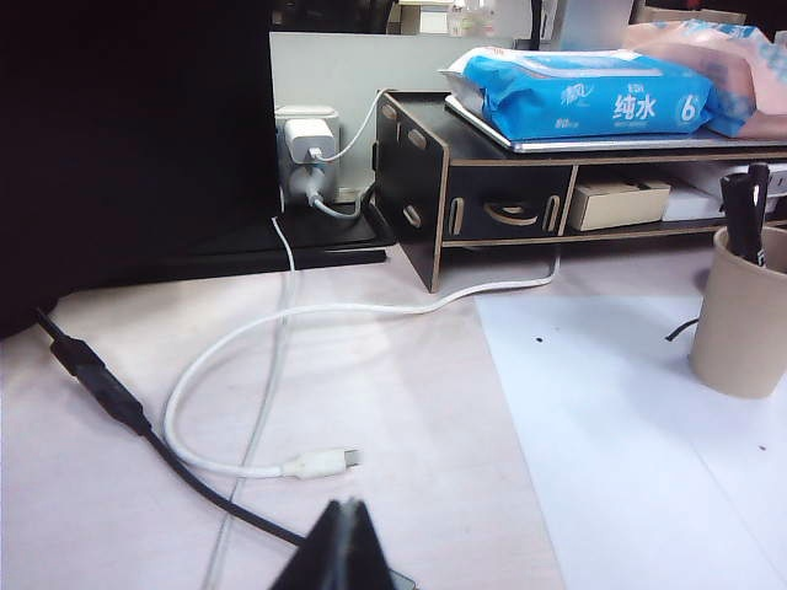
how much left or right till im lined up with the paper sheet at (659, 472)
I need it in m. Right by 0.146 meters
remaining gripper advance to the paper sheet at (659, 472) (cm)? 15.6 centimeters
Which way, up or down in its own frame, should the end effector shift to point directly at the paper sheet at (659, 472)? Down
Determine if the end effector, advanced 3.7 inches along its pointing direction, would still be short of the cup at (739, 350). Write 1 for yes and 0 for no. 1
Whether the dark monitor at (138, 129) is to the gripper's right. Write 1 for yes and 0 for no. 0
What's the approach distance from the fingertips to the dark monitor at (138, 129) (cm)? 27.4 centimeters
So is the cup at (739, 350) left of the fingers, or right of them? Right
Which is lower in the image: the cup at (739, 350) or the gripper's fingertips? The gripper's fingertips
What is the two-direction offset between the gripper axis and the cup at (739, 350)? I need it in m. Right by 0.215 meters, down by 0.119 meters
